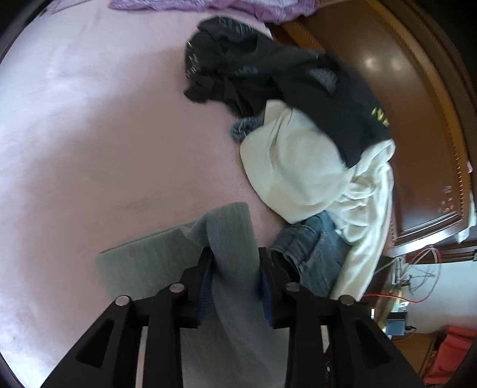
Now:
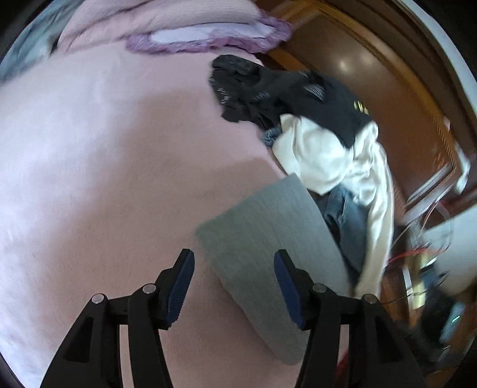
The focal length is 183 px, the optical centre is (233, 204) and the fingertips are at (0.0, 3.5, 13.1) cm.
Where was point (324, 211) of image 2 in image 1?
[285, 248]
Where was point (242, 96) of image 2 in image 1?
[220, 68]
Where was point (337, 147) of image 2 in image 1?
[333, 162]
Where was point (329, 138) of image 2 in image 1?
[326, 146]
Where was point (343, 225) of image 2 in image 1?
[310, 268]
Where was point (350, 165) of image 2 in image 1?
[344, 188]
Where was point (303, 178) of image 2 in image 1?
[271, 196]
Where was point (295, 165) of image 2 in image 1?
[267, 175]
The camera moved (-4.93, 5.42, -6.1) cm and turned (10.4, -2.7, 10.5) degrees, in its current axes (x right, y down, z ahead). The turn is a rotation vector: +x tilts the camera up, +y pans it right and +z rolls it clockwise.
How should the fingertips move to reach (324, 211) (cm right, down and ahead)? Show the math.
Match in image 1: (285, 248)
Lens distortion: small
Corrected for the turn = (285, 248) rotated by (-10.4, 2.7, -10.5) degrees = (309, 274)
Parallax in y = 274 − 211 = 63 px
Pixels from centre = 274 − 204 = 70 px
Depth = (focal length × move down − pixels from centre × move ahead) ÷ parallax = (183 × 5.42 − 70 × (-6.1)) ÷ 63 = (991.86 − (-427)) ÷ 63 = 1418.86 ÷ 63 = 22.5 cm
Right of the camera ≈ 12.2 cm
Down from the camera ≈ 1.0 cm
From the fingertips = (right, down, depth) − fingertips = (12.2, 1.0, 22.5) − (0.0, 3.5, 13.1) = (12.2, -2.5, 9.4) cm
If I closed now, would that point be between the fingertips? no
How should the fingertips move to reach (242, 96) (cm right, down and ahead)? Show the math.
Match in image 1: (220, 68)
Lens distortion: too large to triangulate
Depth ≈ 27.0 cm
Right of the camera ≈ 1.4 cm
Down from the camera ≈ -18.1 cm
From the fingertips = (right, down, depth) − fingertips = (1.4, -18.1, 27.0) − (0.0, 3.5, 13.1) = (1.4, -21.6, 13.9) cm
If I closed now, would that point be between the fingertips? no
